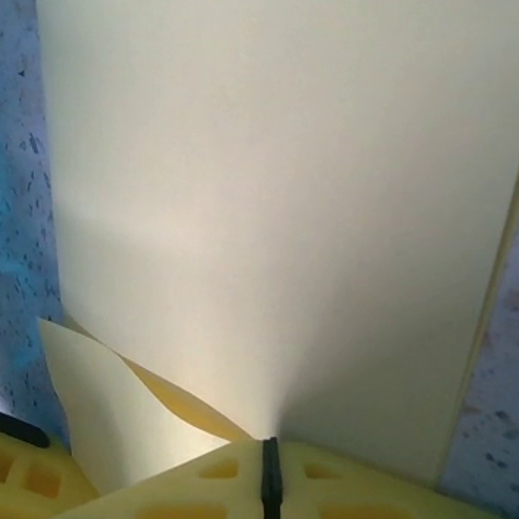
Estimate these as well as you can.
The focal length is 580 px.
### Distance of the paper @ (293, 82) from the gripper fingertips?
2.4 in

